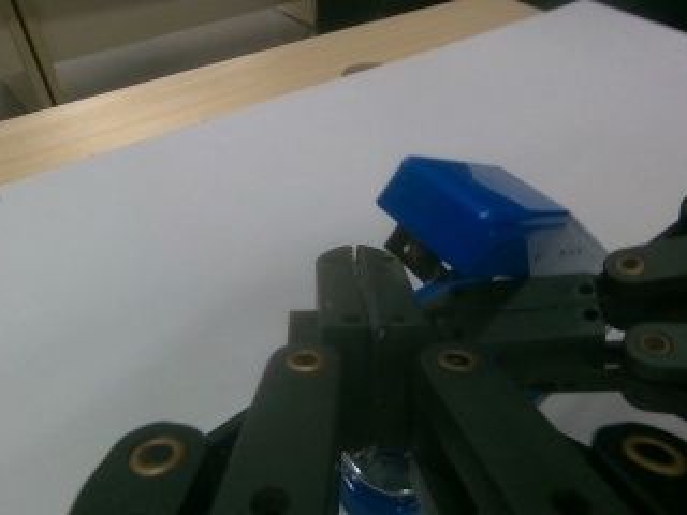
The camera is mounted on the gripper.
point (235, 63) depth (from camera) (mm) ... 356
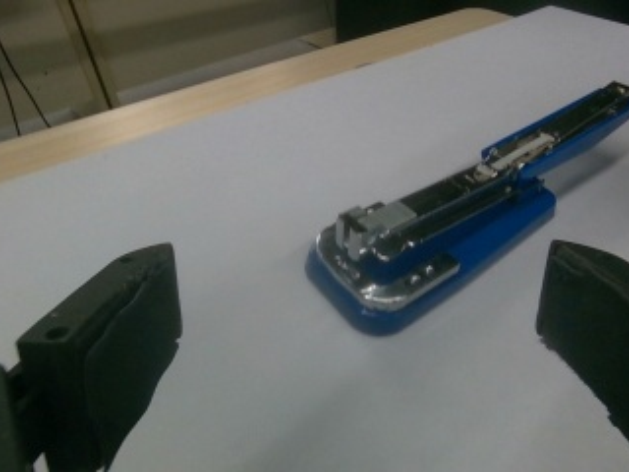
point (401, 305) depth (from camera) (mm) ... 174
